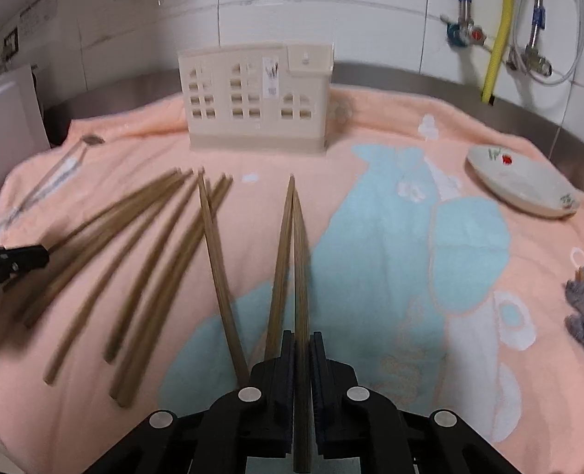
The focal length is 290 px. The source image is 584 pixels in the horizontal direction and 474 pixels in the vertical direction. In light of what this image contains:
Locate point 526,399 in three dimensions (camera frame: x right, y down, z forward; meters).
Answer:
(0.144, 0.094, 0.107)

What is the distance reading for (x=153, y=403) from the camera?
11.7 cm

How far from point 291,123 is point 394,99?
7.27 inches

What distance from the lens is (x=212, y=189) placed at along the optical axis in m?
0.280

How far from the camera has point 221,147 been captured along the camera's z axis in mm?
363

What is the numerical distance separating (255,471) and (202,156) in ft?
1.131

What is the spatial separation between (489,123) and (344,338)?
0.457 m

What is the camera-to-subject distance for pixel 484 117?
37.0cm

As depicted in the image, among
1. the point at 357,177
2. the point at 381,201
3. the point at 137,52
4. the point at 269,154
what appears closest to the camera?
the point at 381,201

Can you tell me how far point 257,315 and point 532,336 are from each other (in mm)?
197

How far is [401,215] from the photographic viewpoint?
0.249 m

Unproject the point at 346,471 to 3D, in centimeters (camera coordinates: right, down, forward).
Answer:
(2.4, 10.4, 9.4)

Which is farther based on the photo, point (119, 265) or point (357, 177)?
point (357, 177)

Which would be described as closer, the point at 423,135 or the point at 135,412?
the point at 135,412

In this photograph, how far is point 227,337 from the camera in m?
0.150

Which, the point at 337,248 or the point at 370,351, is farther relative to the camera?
the point at 337,248

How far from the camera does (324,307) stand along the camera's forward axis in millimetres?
168

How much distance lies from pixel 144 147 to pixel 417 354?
1.474 feet

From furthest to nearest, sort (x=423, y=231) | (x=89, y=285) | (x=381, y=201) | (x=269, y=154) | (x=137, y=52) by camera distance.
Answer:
(x=137, y=52) → (x=269, y=154) → (x=381, y=201) → (x=423, y=231) → (x=89, y=285)

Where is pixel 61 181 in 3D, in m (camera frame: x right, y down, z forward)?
(-0.372, -0.103, 0.343)

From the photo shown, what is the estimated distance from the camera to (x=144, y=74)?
41.8 cm

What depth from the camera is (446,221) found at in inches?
9.55

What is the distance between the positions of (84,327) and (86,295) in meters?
0.032
